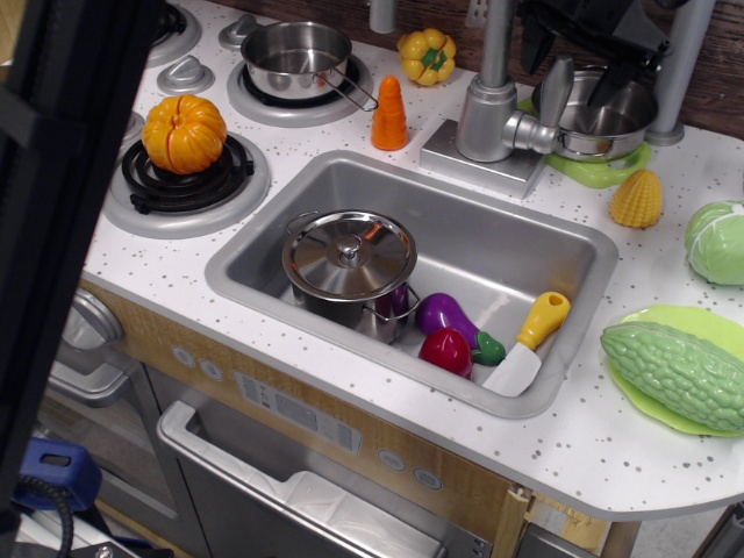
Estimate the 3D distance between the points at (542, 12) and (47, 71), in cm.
38.7
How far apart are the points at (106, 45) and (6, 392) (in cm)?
9.1
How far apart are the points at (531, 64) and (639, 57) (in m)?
0.077
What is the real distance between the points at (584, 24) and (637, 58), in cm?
4.2
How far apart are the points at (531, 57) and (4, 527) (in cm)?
43.3
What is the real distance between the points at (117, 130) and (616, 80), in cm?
38.8
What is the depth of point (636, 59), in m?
0.458
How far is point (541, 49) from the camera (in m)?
0.494
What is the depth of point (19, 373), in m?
0.181
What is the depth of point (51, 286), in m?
0.176
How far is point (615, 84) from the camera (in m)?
0.474
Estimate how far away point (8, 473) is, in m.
0.194
